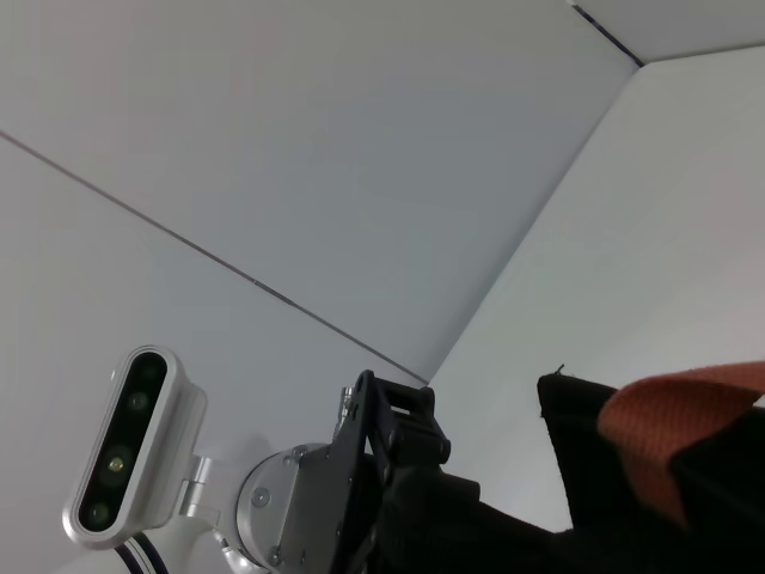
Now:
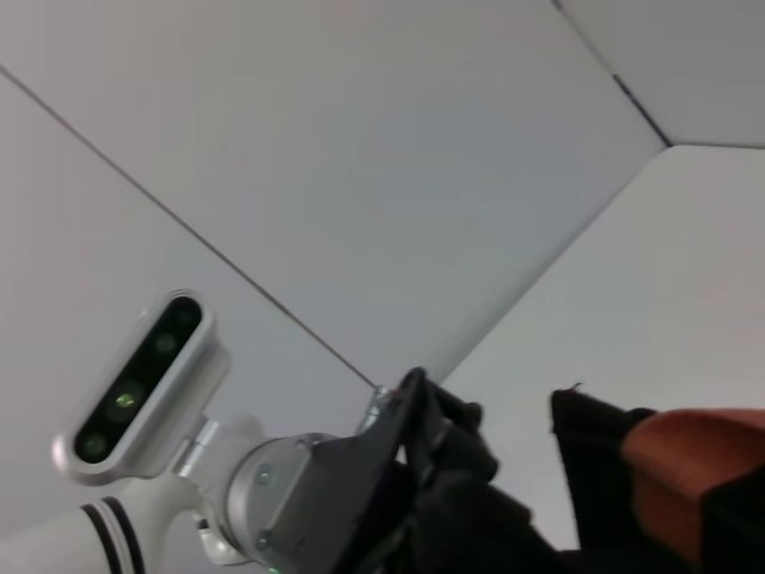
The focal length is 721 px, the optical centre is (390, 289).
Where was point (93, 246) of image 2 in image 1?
[89, 273]
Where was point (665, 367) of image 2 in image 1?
[668, 288]
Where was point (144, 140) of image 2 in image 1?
[117, 159]
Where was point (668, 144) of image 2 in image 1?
[640, 63]
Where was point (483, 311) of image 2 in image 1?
[485, 267]
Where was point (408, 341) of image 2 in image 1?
[416, 310]
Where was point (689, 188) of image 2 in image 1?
[667, 105]
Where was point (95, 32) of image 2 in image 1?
[48, 62]
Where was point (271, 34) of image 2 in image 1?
[222, 29]
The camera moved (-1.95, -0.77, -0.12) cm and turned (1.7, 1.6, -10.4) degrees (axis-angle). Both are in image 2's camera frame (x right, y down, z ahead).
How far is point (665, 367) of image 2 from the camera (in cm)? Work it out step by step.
In image 1: (668, 288)
Lens distortion: small
Without the rotation = (668, 288) rotated by (-1.7, -1.6, 10.4) degrees = (639, 357)
Shift in x = 639 - 665 = -26 px
Pixels from centre = 639 - 390 = 249 px
Depth = (focal length * move right - pixels from centre * move ahead) / shift = (721 * (-1.95) - 249 * (-0.12)) / (-26) = (-1405.95 - (-29.88)) / (-26) = -1376.07 / (-26) = 52.9 cm
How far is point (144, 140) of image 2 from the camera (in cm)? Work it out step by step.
In image 1: (117, 159)
Lens distortion: small
Without the rotation = (117, 159) rotated by (-1.7, -1.6, 10.4) degrees = (122, 131)
Shift in x = 122 - 144 = -22 px
Pixels from centre = 122 - 390 = -268 px
Depth = (focal length * move right - pixels from centre * move ahead) / shift = (721 * (-1.95) - (-268) * (-0.12)) / (-22) = (-1405.95 - 32.16) / (-22) = -1438.11 / (-22) = 65.4 cm
